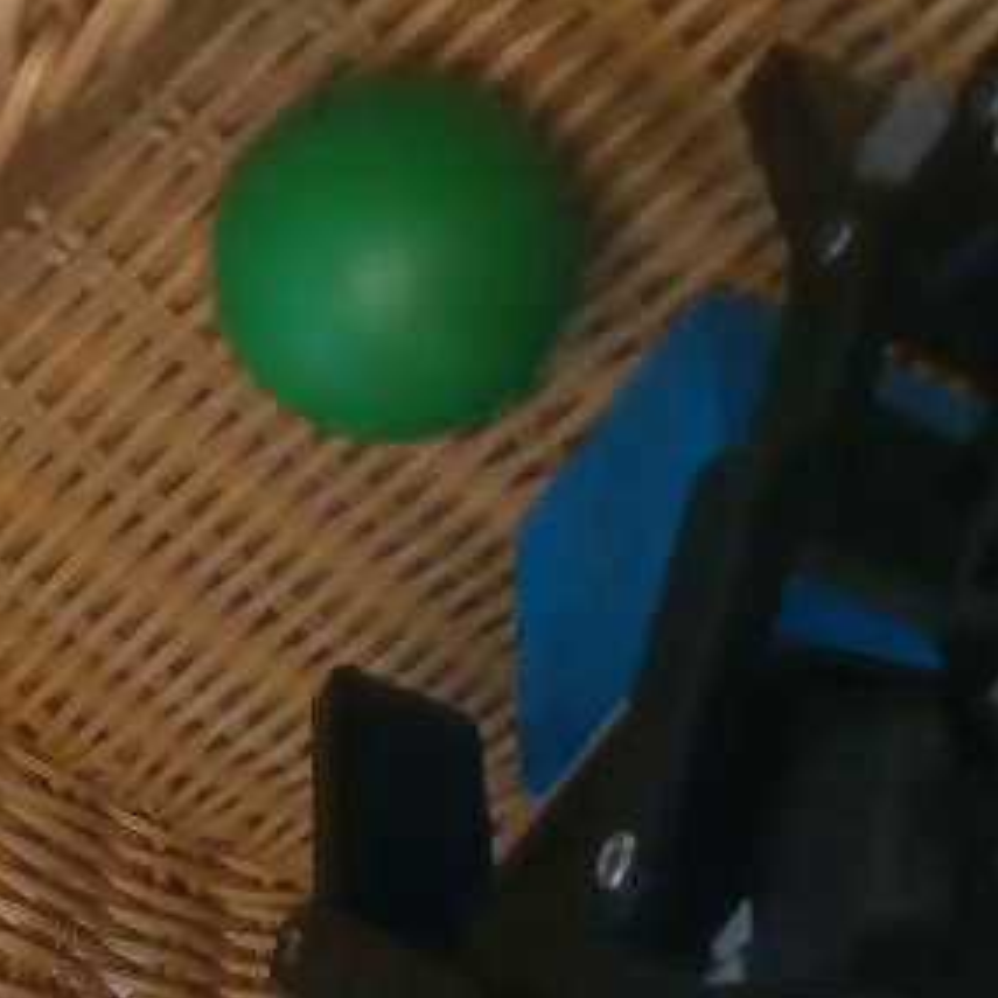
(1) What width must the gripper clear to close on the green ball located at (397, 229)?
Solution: Roughly 44 mm.
